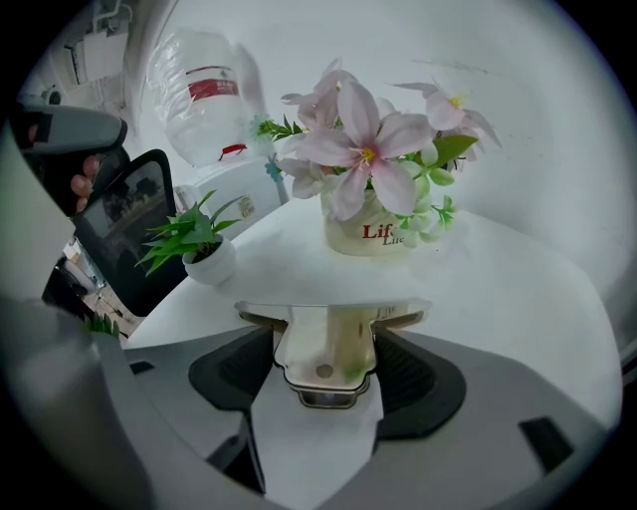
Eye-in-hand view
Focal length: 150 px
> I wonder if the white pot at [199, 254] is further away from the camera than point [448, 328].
yes
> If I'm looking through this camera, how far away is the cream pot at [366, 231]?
15.2 centimetres
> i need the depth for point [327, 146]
7.3 centimetres
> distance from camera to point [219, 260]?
14.1 centimetres
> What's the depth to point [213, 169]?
37.2 centimetres
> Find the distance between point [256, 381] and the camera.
6.5 centimetres
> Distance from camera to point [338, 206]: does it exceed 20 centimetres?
no
